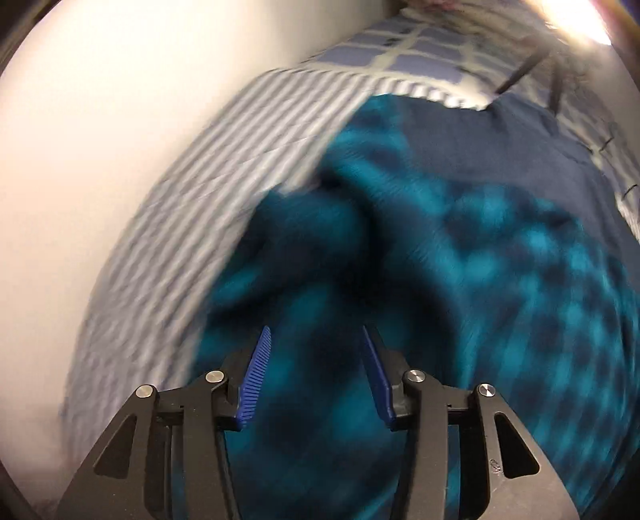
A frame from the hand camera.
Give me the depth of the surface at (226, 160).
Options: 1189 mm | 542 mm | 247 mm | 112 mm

247 mm

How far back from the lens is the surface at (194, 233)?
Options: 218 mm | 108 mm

218 mm

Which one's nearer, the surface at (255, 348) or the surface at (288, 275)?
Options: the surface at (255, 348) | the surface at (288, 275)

the surface at (255, 348)

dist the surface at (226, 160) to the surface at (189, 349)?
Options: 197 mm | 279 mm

197 mm

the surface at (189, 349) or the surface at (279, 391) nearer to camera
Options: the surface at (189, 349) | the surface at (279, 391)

the surface at (279, 391)

